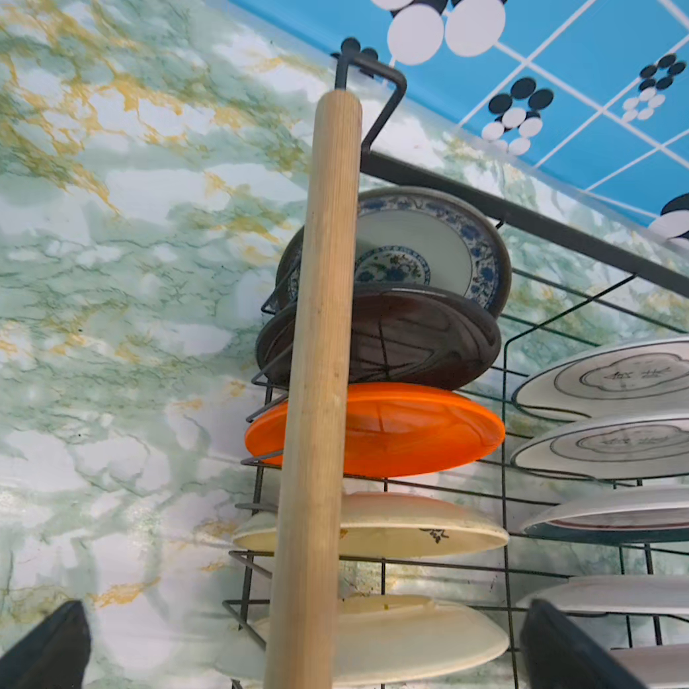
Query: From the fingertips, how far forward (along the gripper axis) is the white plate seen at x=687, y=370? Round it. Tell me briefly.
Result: 24 cm ahead.
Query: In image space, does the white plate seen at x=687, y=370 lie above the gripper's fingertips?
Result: Yes.
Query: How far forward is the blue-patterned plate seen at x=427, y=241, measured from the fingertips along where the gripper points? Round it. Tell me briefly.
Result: 21 cm ahead.
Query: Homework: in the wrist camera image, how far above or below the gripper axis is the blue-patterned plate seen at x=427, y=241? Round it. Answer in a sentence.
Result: Nudge it 3 cm up.
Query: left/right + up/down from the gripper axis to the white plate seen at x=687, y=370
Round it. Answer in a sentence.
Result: Go 30 cm to the right and 6 cm down.
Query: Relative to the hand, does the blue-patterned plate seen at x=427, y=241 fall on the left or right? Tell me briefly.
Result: My answer: right.
